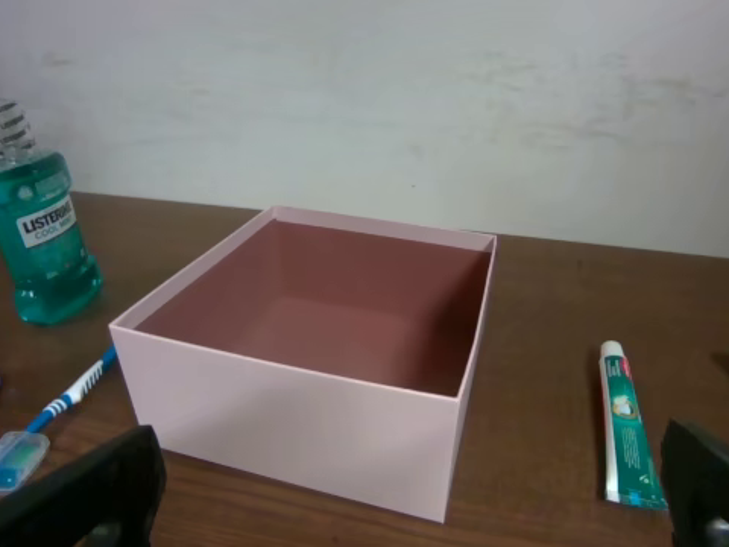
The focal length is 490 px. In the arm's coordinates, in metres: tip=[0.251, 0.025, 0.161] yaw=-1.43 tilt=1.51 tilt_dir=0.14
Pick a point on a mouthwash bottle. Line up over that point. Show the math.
Mouthwash bottle: pixel (32, 228)
Where the gripper would land: below the image
Offset right in the image ≈ -0.284 m
Offset up in the image ≈ 0.283 m
Image right, in the arm's axes = (cos(yaw), sin(yaw)) = (cos(-1.43), sin(-1.43)) = (0.140, -0.990)
Image up, in the arm's axes = (-sin(yaw), cos(yaw)) = (0.990, 0.140)
Move = offset right * image right + offset up * image up = -0.284 * (0.140, -0.990) + 0.283 * (0.990, 0.140) = (0.240, 0.321) m
Goal = tip + move = (0.251, 0.025) + (0.240, 0.321) = (0.491, 0.346) m
Distance to move = sqrt(0.240^2 + 0.321^2) = 0.401 m
Lined up before moving (within 0.02 m)? 0.401 >= 0.02, so no
